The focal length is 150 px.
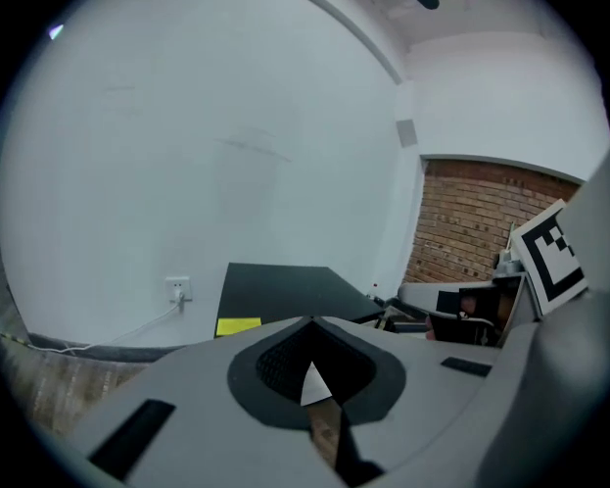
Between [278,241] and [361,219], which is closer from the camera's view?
[278,241]

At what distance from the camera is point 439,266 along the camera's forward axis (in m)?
0.959

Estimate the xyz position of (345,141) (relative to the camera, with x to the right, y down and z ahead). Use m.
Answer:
(0.204, -0.528, 0.658)

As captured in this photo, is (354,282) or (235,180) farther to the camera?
(354,282)

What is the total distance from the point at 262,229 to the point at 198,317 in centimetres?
44.2

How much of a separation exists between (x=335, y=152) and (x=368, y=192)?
0.350 meters

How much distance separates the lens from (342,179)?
70.7 centimetres

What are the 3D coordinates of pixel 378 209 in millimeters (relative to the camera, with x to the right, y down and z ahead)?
(518, -247, 965)

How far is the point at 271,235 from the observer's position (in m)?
0.579

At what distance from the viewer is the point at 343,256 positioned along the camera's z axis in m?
0.856

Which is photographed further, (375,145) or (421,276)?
(421,276)

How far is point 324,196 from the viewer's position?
2.211 ft

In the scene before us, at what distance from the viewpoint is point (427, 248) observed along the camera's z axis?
1.047m

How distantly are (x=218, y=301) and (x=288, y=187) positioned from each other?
1.726 ft

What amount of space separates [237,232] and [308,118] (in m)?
0.563

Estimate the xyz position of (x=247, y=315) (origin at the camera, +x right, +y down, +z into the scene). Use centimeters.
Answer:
(-12.1, 14.8, 28.0)

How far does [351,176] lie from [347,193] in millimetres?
96

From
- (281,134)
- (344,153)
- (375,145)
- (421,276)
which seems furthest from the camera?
(421,276)

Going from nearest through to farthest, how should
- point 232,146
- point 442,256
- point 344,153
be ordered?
point 232,146
point 344,153
point 442,256

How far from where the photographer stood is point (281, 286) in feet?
1.410

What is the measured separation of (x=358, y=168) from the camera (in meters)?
0.758

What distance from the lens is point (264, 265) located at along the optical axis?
57.2cm

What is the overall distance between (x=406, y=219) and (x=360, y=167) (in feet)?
2.003
